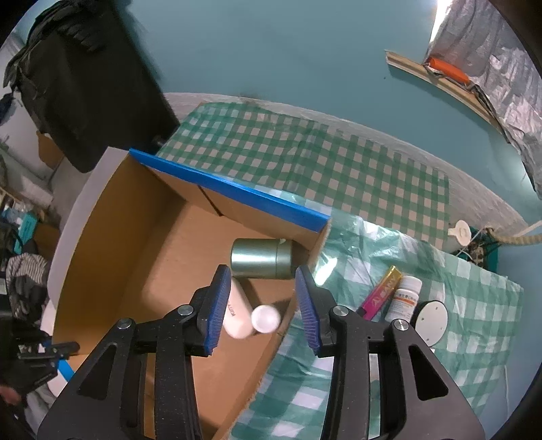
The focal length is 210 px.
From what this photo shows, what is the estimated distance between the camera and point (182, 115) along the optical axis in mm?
1024

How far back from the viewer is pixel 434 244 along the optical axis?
19.99 inches

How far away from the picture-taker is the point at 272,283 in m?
0.230

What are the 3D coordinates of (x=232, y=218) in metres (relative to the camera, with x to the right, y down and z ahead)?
(-0.037, -0.001, 0.251)

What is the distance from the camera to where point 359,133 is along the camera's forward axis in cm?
65.8

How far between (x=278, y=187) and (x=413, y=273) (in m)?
0.481

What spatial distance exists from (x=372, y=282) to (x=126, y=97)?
1118mm

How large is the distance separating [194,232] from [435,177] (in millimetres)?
821

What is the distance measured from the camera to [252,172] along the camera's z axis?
692 mm

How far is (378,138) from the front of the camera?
635 mm

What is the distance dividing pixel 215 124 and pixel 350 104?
21.29 inches

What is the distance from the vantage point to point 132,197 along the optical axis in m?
0.222

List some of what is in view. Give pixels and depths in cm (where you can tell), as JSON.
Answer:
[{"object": "green checked cloth", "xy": [339, 169], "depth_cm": 64.4}, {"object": "white pill bottle", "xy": [266, 318], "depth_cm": 17.1}, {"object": "white round disc", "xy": [430, 322]}, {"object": "green metal tin", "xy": [261, 259], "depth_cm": 20.2}, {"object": "white oblong case", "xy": [235, 311], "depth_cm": 19.9}, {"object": "orange label", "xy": [407, 298], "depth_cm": 17.7}]

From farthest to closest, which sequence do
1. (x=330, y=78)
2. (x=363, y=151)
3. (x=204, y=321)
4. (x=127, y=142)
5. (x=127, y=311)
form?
(x=127, y=142), (x=363, y=151), (x=330, y=78), (x=127, y=311), (x=204, y=321)

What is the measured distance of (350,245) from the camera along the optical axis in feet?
0.772

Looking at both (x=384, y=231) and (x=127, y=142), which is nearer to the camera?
(x=384, y=231)

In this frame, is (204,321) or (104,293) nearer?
(204,321)

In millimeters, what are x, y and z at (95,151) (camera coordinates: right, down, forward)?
(-792, -321, 715)
